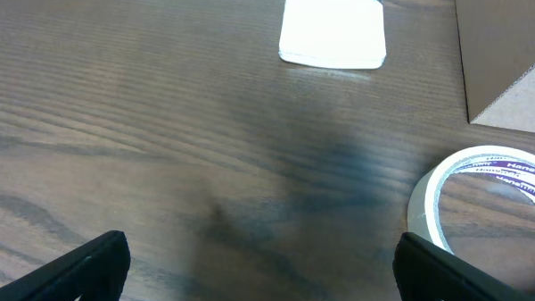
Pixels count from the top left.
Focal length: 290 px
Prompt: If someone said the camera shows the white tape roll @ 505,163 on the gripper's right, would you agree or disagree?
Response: agree

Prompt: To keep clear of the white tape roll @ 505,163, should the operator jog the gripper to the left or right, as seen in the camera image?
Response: left

